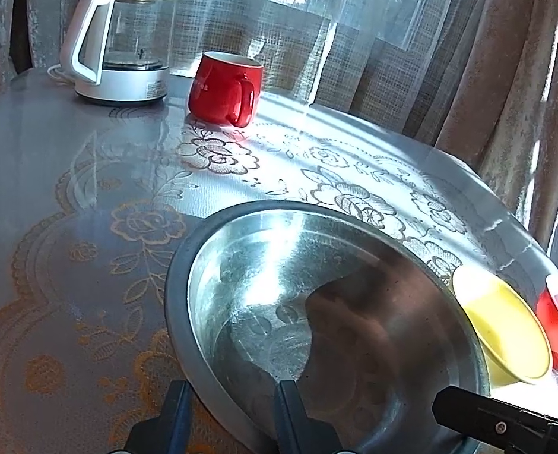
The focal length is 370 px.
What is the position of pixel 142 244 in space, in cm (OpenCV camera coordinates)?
(-9.2, 1.0, 23.6)

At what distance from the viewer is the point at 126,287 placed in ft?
0.661

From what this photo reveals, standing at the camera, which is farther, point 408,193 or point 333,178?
point 408,193

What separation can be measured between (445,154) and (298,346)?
2.480 ft

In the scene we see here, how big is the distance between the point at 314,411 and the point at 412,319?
8.5 centimetres

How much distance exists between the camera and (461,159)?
96.0cm

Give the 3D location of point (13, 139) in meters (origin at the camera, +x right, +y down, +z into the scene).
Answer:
(-0.272, -0.108, 0.306)

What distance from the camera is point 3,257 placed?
0.186m

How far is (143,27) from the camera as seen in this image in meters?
0.412

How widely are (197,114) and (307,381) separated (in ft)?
1.211

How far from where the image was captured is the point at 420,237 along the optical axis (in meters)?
0.383

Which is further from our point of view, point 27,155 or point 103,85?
point 103,85

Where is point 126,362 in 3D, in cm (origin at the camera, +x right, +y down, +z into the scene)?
(-7.6, 6.6, 16.2)

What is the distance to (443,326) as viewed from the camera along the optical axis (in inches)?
7.76

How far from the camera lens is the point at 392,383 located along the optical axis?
0.635ft

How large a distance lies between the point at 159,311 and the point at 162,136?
0.249m

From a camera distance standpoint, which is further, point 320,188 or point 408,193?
point 408,193

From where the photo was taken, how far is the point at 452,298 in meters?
0.204

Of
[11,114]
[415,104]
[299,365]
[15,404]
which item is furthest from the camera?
[415,104]

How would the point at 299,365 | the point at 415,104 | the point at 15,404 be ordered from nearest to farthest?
the point at 15,404, the point at 299,365, the point at 415,104

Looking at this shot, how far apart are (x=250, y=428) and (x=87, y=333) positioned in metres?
0.113

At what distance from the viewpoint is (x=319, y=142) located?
0.516 metres

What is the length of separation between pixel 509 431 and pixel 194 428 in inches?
5.49
